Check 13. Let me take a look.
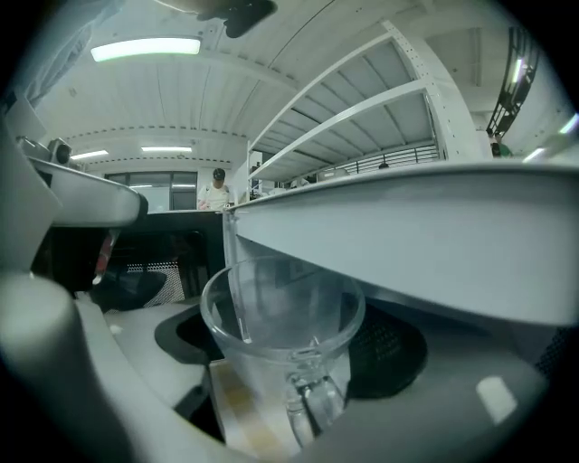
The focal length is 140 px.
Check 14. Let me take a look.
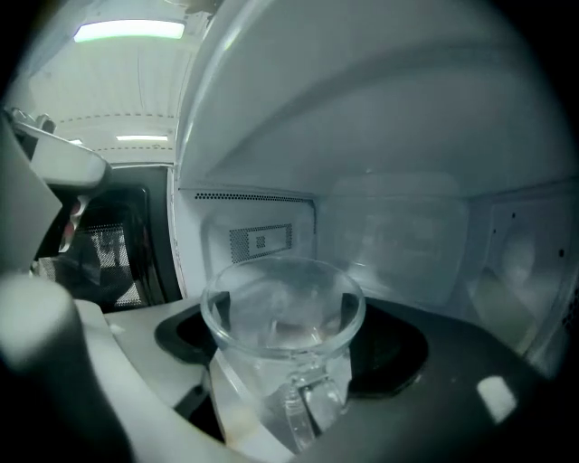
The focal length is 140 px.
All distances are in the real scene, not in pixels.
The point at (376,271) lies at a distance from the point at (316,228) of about 15.3 centimeters.
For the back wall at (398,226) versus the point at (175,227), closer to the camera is the point at (175,227).
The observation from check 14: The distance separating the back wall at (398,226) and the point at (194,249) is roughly 28.8 centimeters.
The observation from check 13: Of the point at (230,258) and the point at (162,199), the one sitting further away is the point at (162,199).
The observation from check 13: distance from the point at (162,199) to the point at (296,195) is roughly 533.2 centimeters
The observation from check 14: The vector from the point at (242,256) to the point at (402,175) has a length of 27.8 centimeters.
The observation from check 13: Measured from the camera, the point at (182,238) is 13.4 centimeters away.
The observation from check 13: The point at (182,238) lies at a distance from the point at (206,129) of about 348.6 centimeters.
